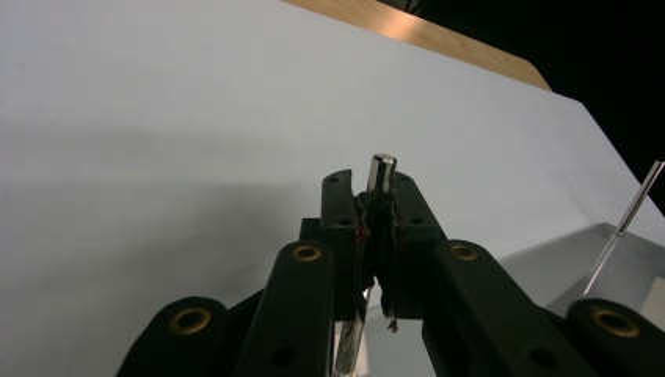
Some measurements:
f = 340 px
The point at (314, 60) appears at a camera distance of 192 millimeters.
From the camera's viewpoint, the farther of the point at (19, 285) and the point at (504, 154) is the point at (504, 154).
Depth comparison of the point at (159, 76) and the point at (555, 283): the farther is the point at (555, 283).
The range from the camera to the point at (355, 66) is 212 millimeters.
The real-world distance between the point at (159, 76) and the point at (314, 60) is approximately 88 millimeters.
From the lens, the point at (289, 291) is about 61 millimeters away.
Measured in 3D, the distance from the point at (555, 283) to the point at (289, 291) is 220 millimeters.
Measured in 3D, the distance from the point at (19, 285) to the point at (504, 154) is 286 millimeters.
